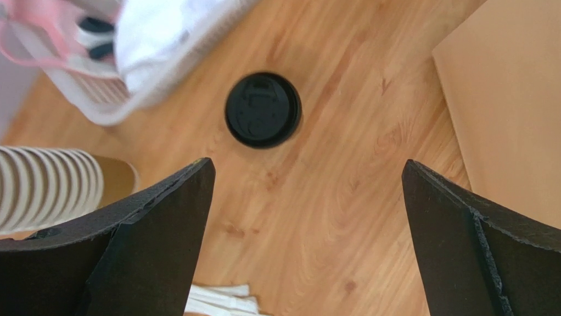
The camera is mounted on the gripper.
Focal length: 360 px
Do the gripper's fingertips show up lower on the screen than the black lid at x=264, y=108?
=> yes
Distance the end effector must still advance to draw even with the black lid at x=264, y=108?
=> ~18.4 centimeters
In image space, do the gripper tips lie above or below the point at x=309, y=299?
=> above
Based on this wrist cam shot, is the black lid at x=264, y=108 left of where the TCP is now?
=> yes
